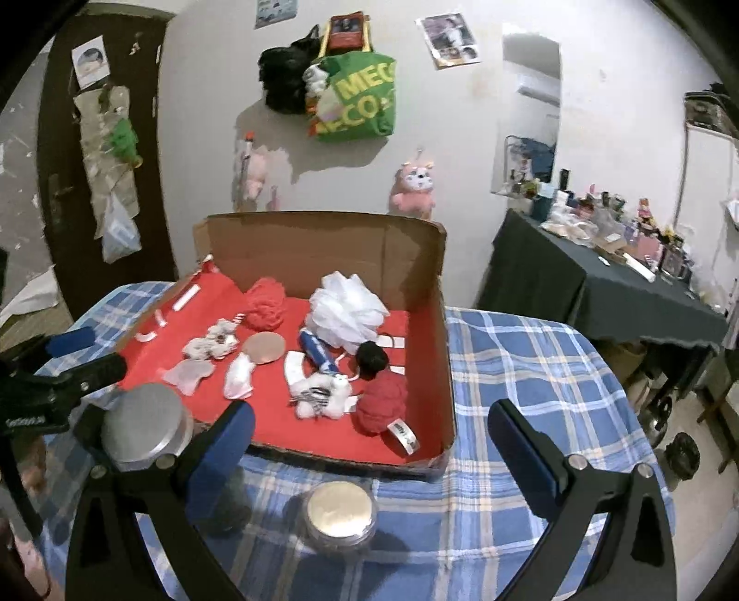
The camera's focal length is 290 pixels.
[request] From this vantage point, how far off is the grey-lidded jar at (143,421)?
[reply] approx. 10.4 cm
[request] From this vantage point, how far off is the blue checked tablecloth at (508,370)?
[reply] approx. 31.1 cm
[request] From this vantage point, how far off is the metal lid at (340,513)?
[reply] approx. 12.4 cm
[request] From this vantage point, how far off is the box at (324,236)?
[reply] approx. 36.9 cm
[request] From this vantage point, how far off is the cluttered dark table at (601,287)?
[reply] approx. 55.6 cm
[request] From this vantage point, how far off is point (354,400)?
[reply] approx. 27.9 cm
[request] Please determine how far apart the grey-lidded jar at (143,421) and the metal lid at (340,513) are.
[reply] approx. 11.4 cm
